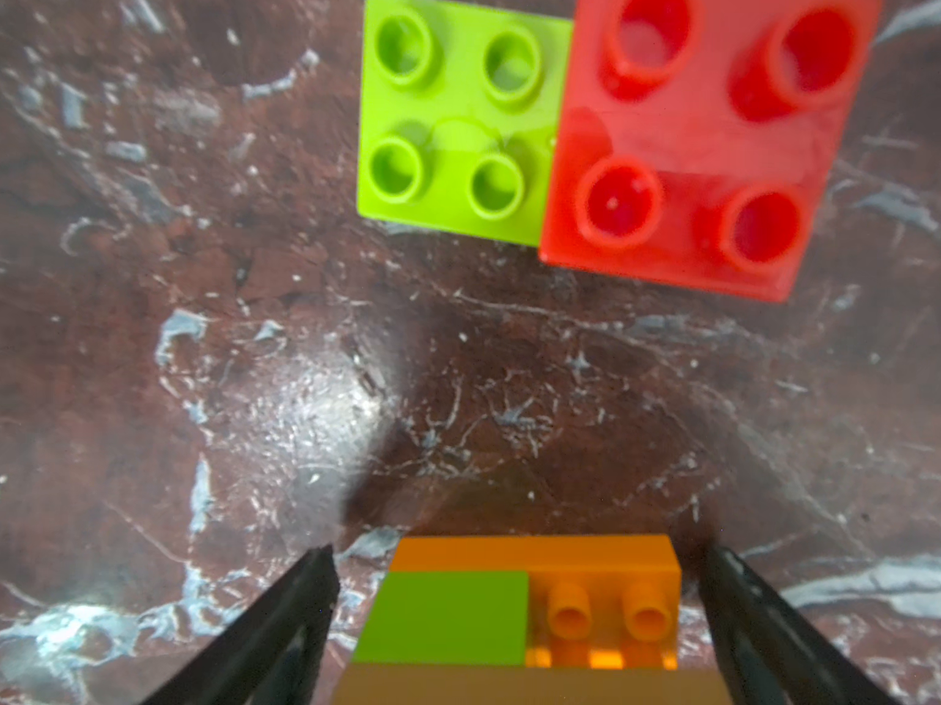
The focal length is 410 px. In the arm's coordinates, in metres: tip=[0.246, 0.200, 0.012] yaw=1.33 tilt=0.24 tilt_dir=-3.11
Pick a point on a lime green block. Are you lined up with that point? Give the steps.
Lime green block: at (441, 616)
Spot straight below the gripper: (517, 568)
Offset right in the image: about -0.013 m
Offset up in the image: about 0.004 m
Image right, in the arm's axes = (cos(yaw), sin(yaw)) = (cos(1.33), sin(1.33)) = (0.238, 0.971)
Image up, in the arm's axes = (-sin(yaw), cos(yaw)) = (-0.971, 0.238)
Move = offset right * image right + offset up * image up = -0.013 * (0.238, 0.971) + 0.004 * (-0.971, 0.238) = (-0.007, -0.012) m
New position = tip + move = (0.246, 0.200) + (-0.007, -0.012) = (0.239, 0.188) m
Length of the move = sqrt((-0.007)^2 + (-0.012)^2) = 0.014 m
Lined up (within 0.02 m)? 0.014 < 0.02, so yes
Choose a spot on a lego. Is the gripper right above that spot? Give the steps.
Lego: at (718, 66)
Spot straight below the gripper: (517, 568)
Offset right in the image: about 0.024 m
Offset up in the image: about 0.087 m
Image right, in the arm's axes = (cos(yaw), sin(yaw)) = (cos(1.33), sin(1.33)) = (0.238, 0.971)
Image up, in the arm's axes = (-sin(yaw), cos(yaw)) = (-0.971, 0.238)
Move = offset right * image right + offset up * image up = 0.024 * (0.238, 0.971) + 0.087 * (-0.971, 0.238) = (-0.079, 0.044) m
New position = tip + move = (0.246, 0.200) + (-0.079, 0.044) = (0.167, 0.244) m
Length of the move = sqrt((-0.079)^2 + 0.044^2) = 0.090 m
Lined up (within 0.02 m)? 0.090 >= 0.02, so no
